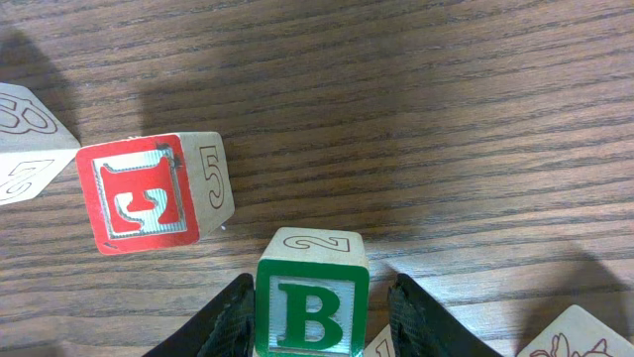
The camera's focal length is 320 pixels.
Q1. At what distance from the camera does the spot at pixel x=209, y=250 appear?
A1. Approximately 11.7 cm.

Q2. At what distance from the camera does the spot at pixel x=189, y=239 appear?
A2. Approximately 8.5 cm.

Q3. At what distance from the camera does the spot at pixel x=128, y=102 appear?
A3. Approximately 11.1 cm.

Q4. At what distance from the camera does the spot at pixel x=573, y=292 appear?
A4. Approximately 11.2 cm.

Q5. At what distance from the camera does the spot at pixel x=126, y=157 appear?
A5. Approximately 8.3 cm.

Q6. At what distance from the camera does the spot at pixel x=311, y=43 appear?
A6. Approximately 10.5 cm.

